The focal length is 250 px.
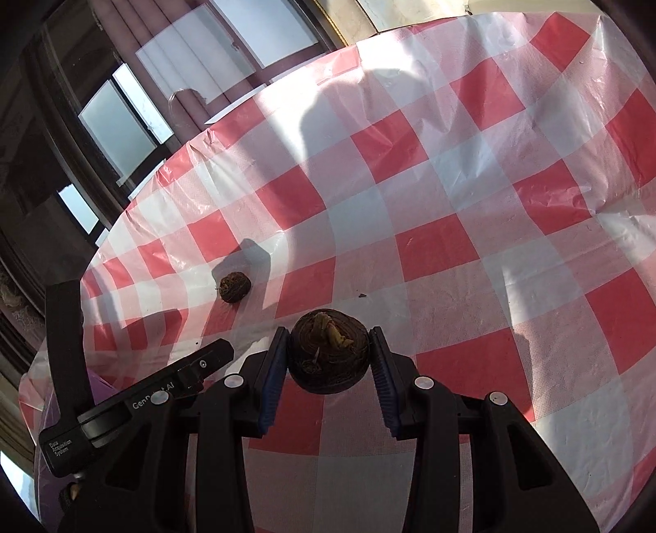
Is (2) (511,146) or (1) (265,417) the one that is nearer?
(1) (265,417)

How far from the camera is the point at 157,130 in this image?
136.8 cm

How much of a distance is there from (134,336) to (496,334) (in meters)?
0.49

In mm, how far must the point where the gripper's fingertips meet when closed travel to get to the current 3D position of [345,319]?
22

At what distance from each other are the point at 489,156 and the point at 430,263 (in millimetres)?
112

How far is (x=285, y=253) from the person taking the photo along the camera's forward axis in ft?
0.88

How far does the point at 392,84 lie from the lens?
6.69 inches

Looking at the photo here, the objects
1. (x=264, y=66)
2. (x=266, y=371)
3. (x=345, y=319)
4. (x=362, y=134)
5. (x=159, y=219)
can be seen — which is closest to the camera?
(x=266, y=371)

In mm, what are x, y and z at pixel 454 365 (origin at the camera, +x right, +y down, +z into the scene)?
(65, 49, 115)

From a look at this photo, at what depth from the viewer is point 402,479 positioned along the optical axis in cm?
8.6

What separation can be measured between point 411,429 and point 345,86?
23.8 centimetres

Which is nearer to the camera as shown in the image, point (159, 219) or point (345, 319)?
point (345, 319)

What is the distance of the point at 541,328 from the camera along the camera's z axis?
3.86 inches

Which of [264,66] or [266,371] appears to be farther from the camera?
[264,66]

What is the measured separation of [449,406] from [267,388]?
0.06m

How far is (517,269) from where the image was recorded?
5.07 inches

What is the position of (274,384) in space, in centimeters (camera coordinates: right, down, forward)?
(-2.0, 4.1, 8.4)

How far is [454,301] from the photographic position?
0.462 feet

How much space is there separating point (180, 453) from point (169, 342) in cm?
29.5

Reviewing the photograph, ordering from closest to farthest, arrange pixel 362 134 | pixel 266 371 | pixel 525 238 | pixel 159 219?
1. pixel 266 371
2. pixel 525 238
3. pixel 362 134
4. pixel 159 219

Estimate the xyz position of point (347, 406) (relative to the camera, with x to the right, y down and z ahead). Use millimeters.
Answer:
(10, 76, 129)

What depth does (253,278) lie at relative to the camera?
0.905 feet

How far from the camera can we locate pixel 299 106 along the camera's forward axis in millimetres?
190

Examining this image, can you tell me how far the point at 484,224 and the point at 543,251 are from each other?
5.3 cm

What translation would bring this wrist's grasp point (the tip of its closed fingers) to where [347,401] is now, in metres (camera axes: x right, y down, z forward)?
(0.009, 0.037, 0.002)

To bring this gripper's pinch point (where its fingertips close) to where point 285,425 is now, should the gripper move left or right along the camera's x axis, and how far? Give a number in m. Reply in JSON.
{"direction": "left", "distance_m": 0.029}

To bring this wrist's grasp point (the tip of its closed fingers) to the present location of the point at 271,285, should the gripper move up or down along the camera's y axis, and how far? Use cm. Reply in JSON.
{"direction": "up", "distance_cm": 2.3}
